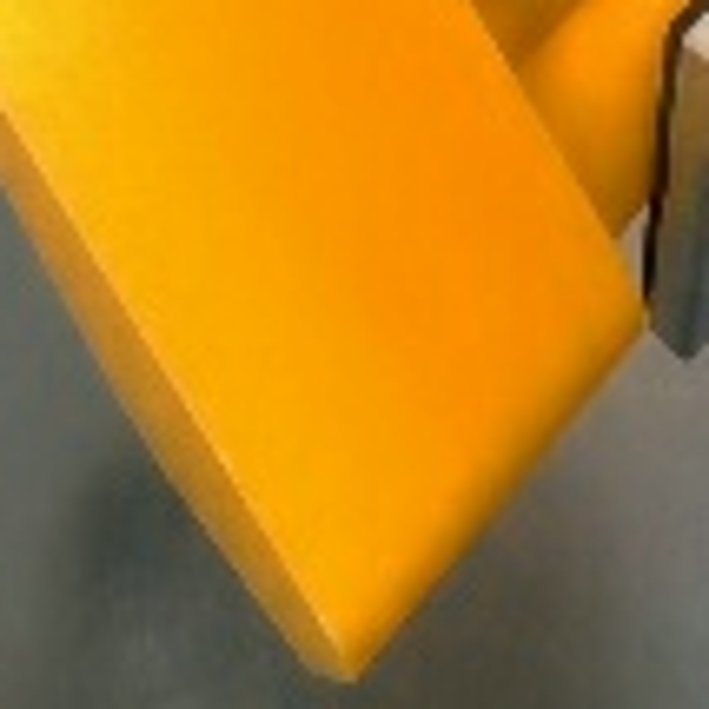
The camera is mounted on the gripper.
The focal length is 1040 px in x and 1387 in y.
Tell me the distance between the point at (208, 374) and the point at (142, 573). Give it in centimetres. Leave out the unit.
15.1
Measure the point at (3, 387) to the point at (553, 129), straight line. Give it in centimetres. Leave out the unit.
19.3
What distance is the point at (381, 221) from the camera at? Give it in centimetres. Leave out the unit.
10.4
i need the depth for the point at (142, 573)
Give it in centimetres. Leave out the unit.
24.3
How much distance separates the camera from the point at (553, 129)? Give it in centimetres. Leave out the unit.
11.7
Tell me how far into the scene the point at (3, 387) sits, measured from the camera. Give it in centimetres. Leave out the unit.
27.4
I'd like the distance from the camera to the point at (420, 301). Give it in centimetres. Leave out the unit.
10.4
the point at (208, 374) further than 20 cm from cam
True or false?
False
